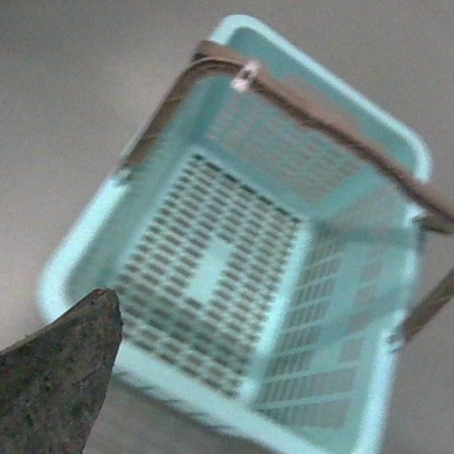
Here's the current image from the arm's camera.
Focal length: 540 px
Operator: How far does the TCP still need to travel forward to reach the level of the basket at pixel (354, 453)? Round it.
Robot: 17 cm.
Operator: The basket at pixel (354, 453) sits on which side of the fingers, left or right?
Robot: That's right.
